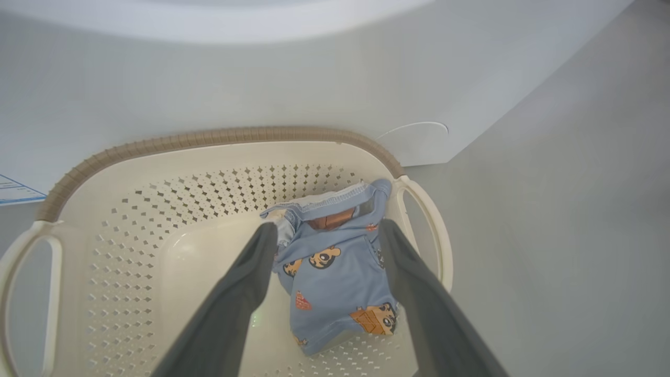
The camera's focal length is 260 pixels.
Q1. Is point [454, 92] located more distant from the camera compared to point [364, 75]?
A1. yes

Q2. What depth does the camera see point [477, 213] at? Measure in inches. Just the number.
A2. 15.7

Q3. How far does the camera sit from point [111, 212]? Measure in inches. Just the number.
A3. 9.3

